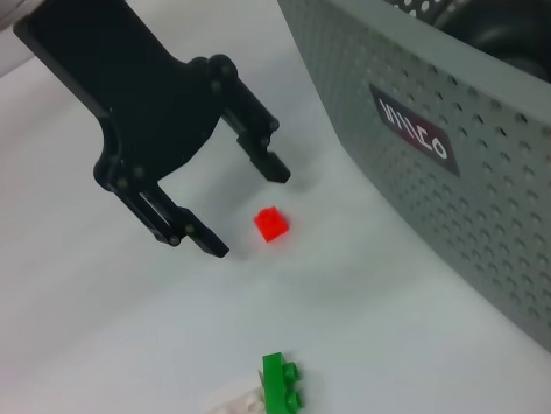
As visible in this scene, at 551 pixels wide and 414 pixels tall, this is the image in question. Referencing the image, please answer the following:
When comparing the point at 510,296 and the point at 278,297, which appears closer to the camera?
the point at 510,296

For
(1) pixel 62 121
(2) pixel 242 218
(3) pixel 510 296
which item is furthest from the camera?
(1) pixel 62 121

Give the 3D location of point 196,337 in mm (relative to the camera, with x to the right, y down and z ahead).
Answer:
(-43, 71, 381)

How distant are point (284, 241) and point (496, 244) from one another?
0.527 ft

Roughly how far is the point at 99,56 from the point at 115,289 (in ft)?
0.545

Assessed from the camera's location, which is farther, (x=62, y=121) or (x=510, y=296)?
(x=62, y=121)

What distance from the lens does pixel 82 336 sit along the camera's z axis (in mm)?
418

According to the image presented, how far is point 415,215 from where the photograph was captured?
13.60 inches

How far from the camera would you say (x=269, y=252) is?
15.88 inches

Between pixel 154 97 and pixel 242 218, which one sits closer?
pixel 154 97

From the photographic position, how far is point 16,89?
0.696 m

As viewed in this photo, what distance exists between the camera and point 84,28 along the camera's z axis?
313 millimetres

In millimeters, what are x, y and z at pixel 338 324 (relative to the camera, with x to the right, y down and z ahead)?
(31, 59, 349)

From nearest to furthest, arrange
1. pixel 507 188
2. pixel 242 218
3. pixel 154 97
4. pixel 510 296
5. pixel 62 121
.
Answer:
pixel 507 188 < pixel 510 296 < pixel 154 97 < pixel 242 218 < pixel 62 121

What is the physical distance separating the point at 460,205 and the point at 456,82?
0.245 ft

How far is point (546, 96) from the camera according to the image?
17.5cm

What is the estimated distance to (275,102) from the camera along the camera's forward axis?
50.5 cm

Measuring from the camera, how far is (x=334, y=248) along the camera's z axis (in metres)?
0.385

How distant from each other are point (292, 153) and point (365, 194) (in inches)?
2.82

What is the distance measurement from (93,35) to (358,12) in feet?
0.432

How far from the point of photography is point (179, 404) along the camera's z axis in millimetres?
355

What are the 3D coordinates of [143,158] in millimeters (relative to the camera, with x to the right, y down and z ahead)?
(-63, -23, 343)

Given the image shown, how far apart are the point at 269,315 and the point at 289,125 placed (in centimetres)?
15.7
